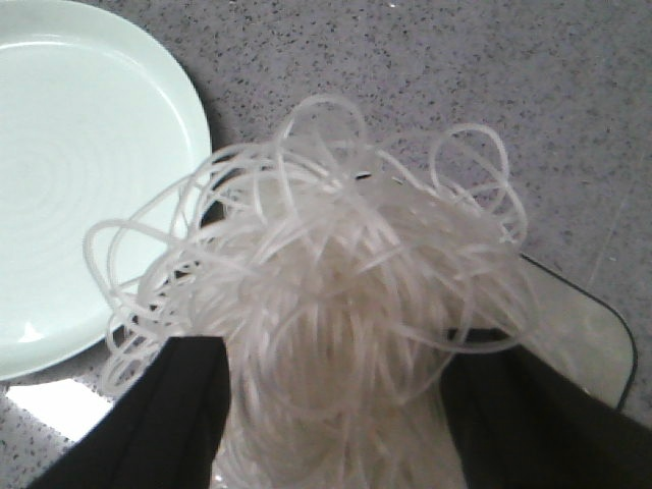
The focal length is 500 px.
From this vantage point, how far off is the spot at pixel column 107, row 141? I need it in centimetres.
Approximately 24.5 centimeters.

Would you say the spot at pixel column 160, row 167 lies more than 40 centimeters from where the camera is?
no

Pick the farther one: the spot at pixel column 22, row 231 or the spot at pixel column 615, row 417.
The spot at pixel column 22, row 231, I'd say.

